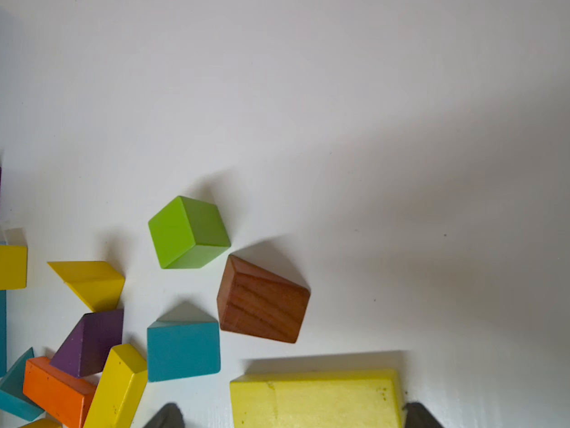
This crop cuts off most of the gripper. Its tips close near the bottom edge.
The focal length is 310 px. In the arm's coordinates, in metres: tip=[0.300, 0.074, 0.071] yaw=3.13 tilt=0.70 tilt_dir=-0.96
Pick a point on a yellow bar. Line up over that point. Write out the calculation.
Yellow bar: at (318, 420)
Where the gripper would land: (339, 374)
Offset right in the image ≈ -0.010 m
Offset up in the image ≈ -0.021 m
Image right, in the arm's axes = (cos(yaw), sin(yaw)) = (cos(3.13), sin(3.13)) = (-1.000, 0.012)
Image up, in the arm's axes = (-sin(yaw), cos(yaw)) = (-0.012, -1.000)
Move = offset right × image right + offset up × image up = -0.010 × (-1.000, 0.012) + (-0.021) × (-0.012, -1.000) = (0.010, 0.021) m
New position = tip + move = (0.300, 0.074) + (0.010, 0.021) = (0.310, 0.095) m
Distance to move = √(0.010² + 0.021²) = 0.023 m
Lined up before the move (within 0.02 m)? 0.023 ≥ 0.02, so no
